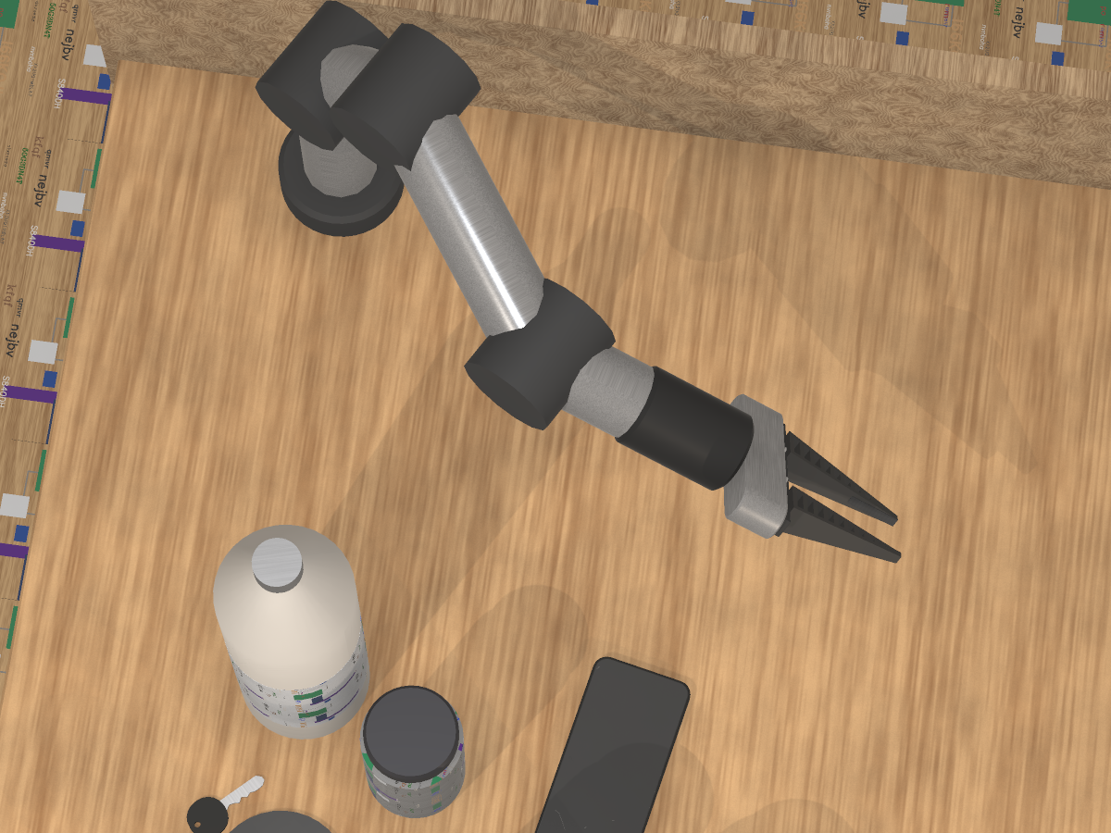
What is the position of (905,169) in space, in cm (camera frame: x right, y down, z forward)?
(24.8, -17.5, 255.0)

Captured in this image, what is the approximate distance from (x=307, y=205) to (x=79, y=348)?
7.38 inches

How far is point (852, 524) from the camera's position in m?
2.343

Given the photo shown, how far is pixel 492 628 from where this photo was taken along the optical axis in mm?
2451

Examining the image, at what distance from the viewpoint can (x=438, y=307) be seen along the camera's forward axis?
8.255ft

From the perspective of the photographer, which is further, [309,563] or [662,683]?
[662,683]

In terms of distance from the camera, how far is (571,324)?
2272mm

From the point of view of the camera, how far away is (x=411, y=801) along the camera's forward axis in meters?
2.347

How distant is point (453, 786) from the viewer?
2.364 meters

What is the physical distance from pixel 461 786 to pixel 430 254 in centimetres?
38.1

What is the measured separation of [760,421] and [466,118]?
1.152 ft

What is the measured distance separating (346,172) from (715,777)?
480 mm

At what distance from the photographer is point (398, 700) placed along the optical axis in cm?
230.4

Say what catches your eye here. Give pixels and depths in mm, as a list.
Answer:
- jar (413,752): 2294 mm
- bottle (293,630): 2185 mm

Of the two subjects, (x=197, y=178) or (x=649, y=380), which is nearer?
(x=649, y=380)

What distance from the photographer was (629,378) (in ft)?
7.521

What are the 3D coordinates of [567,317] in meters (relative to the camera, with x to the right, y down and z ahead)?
(0.008, -0.062, 2.272)
